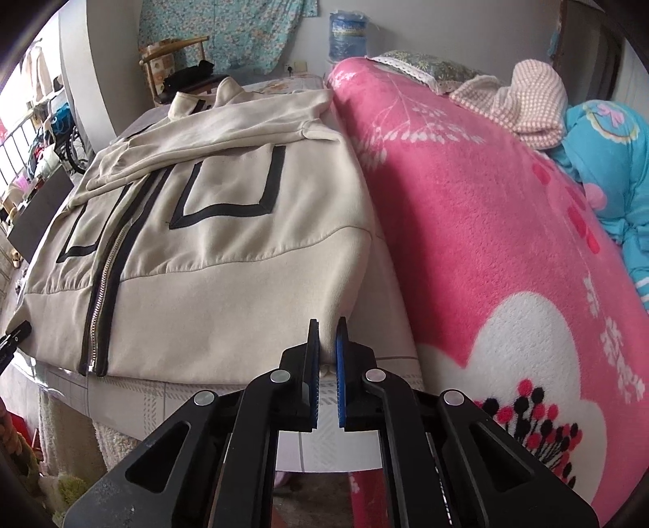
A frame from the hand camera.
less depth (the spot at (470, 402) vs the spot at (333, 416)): the spot at (470, 402)
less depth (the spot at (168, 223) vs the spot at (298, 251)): the spot at (298, 251)
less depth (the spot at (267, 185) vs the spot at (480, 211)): the spot at (480, 211)
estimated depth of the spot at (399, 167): 23.9 centimeters
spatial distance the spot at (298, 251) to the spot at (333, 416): 10.5 centimeters
